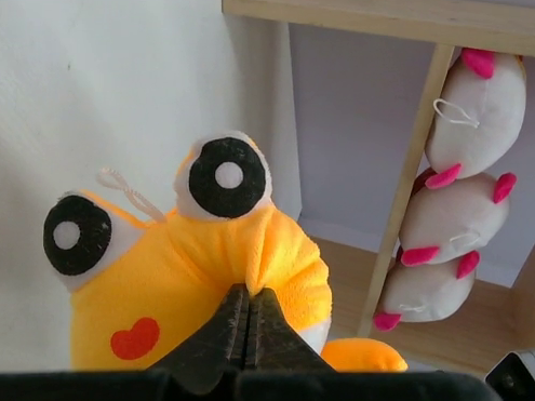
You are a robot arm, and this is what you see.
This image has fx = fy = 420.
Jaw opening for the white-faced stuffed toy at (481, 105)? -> 2.9 in.
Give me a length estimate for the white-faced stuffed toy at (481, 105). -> 4.3 in.
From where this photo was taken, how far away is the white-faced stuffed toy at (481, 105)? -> 14.1 in.
